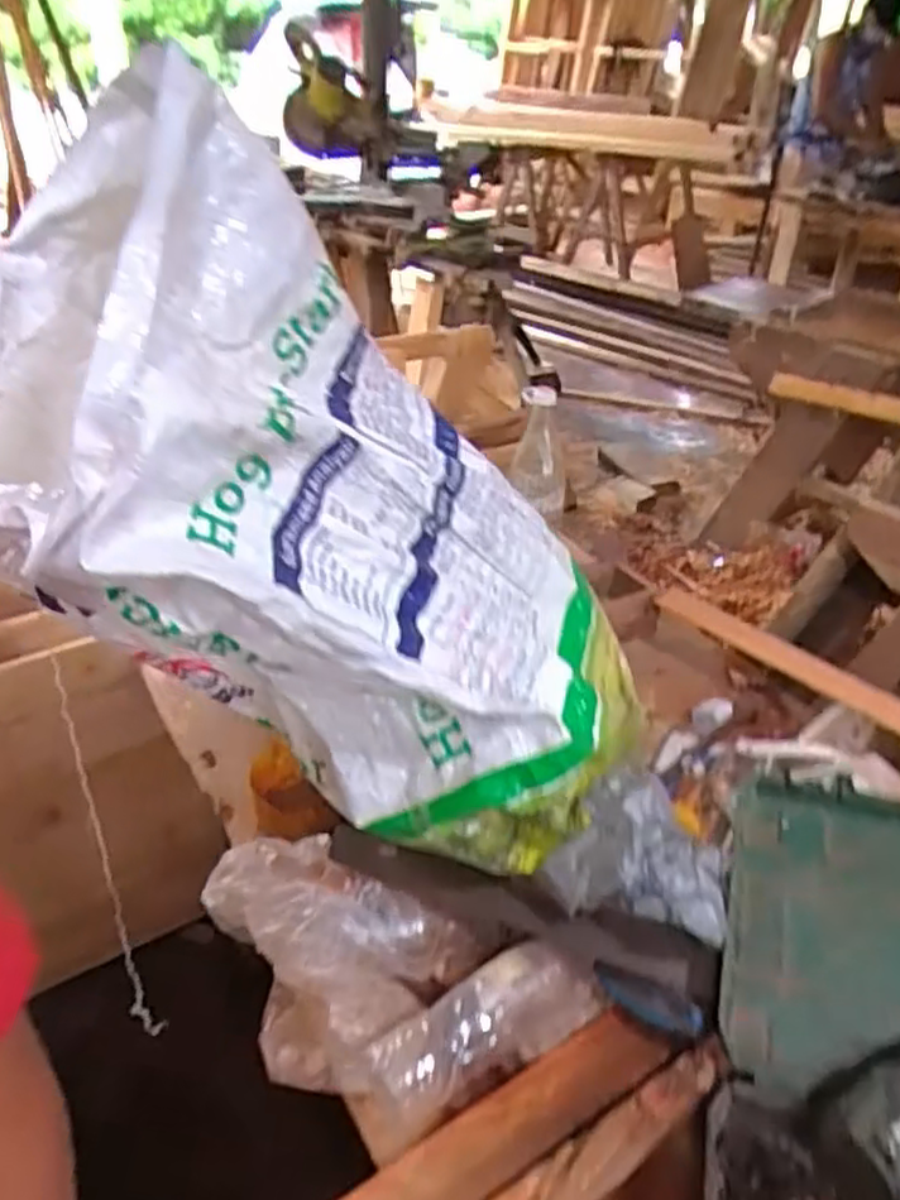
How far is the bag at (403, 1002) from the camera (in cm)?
71.5
